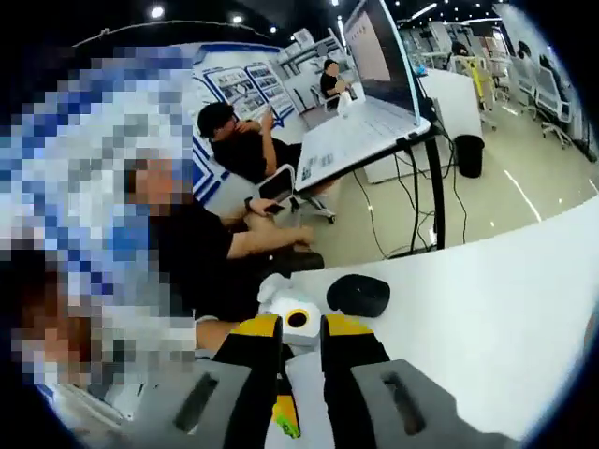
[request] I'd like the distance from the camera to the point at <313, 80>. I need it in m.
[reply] approximately 3.106 metres
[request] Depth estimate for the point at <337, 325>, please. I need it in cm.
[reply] approximately 9.2 centimetres
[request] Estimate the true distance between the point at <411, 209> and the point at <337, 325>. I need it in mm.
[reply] approximately 1470 millimetres
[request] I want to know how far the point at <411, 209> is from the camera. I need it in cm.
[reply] approximately 130.3 centimetres
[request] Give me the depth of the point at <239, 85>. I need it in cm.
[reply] approximately 215.5 centimetres
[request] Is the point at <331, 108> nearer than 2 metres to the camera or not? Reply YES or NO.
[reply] NO
